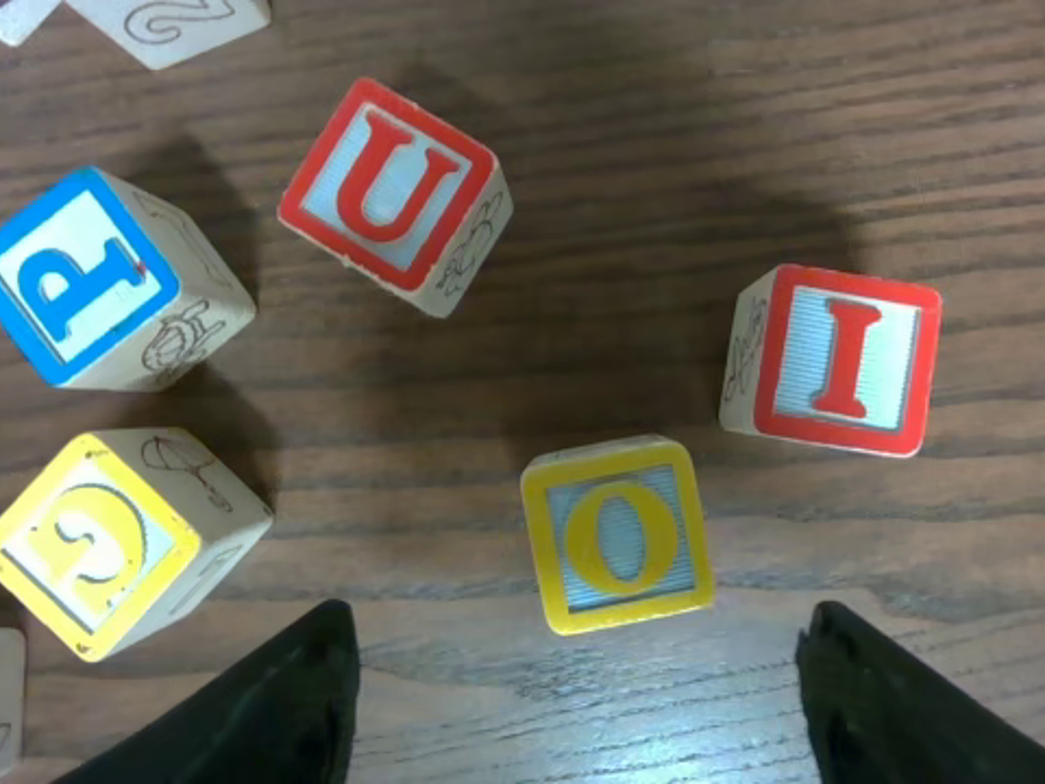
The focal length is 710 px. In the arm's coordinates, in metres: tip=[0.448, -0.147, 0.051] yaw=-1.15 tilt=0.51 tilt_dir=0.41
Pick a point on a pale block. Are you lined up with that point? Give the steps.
Pale block: pixel (136, 521)
Going straight down, the gripper lands at: (566, 598)
Gap right in the picture ≈ -0.075 m
Gap up in the picture ≈ 0.012 m
Picture right, in the arm's axes = (cos(yaw), sin(yaw)) = (cos(-1.15), sin(-1.15)) = (0.408, -0.913)
Picture up, in the arm's axes = (-sin(yaw), cos(yaw)) = (0.913, 0.408)
Move = gap right × picture right + gap up × picture up = -0.075 × (0.408, -0.913) + 0.012 × (0.913, 0.408) = (-0.020, 0.073) m
New position = tip + move = (0.448, -0.147) + (-0.020, 0.073) = (0.428, -0.074) m
Distance to move = √((-0.020)² + 0.073²) = 0.076 m
Lined up (within 0.02 m)? 0.076 ≥ 0.02, so no
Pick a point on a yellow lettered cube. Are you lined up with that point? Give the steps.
Yellow lettered cube: pixel (615, 510)
Going straight down, the gripper lands at: (566, 598)
Gap right in the picture ≈ 0.008 m
Gap up in the picture ≈ 0.015 m
Picture right, in the arm's axes = (cos(yaw), sin(yaw)) = (cos(-1.15), sin(-1.15)) = (0.408, -0.913)
Picture up, in the arm's axes = (-sin(yaw), cos(yaw)) = (0.913, 0.408)
Move = gap right × picture right + gap up × picture up = 0.008 × (0.408, -0.913) + 0.015 × (0.913, 0.408) = (0.017, -0.001) m
New position = tip + move = (0.448, -0.147) + (0.017, -0.001) = (0.465, -0.148) m
Distance to move = √(0.017² + (-0.001)²) = 0.017 m
Lined up (within 0.02 m)? 0.017 < 0.02, so yes
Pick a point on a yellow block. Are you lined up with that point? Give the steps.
Yellow block: pixel (85, 547)
Going straight down, the gripper lands at: (566, 598)
Gap right in the picture ≈ -0.084 m
Gap up in the picture ≈ 0.007 m
Picture right, in the arm's axes = (cos(yaw), sin(yaw)) = (cos(-1.15), sin(-1.15)) = (0.408, -0.913)
Picture up, in the arm's axes = (-sin(yaw), cos(yaw)) = (0.913, 0.408)
Move = gap right × picture right + gap up × picture up = -0.084 × (0.408, -0.913) + 0.007 × (0.913, 0.408) = (-0.028, 0.080) m
New position = tip + move = (0.448, -0.147) + (-0.028, 0.080) = (0.420, -0.067) m
Distance to move = √((-0.028)² + 0.080²) = 0.085 m
Lined up (within 0.02 m)? 0.085 ≥ 0.02, so no
